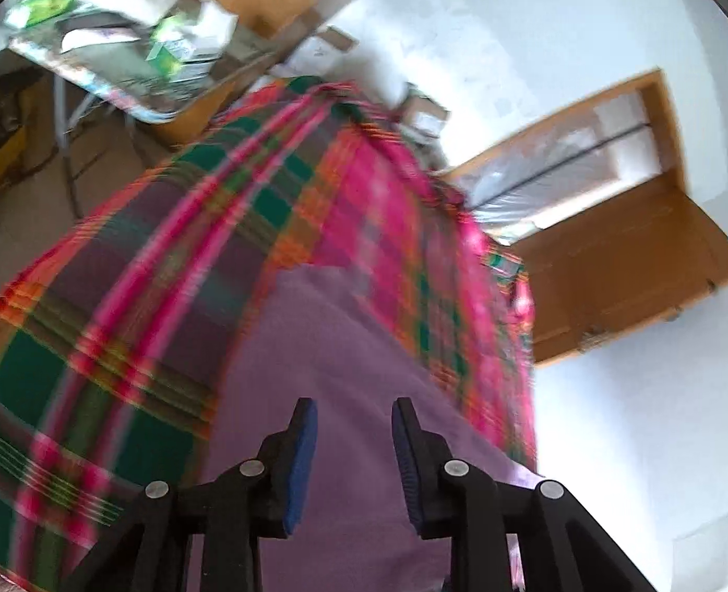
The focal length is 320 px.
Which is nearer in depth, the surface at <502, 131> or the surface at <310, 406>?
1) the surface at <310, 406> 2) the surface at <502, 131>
1
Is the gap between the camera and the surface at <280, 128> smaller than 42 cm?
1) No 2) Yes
2
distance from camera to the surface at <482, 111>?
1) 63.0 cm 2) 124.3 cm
2
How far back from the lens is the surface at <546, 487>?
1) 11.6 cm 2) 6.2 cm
2
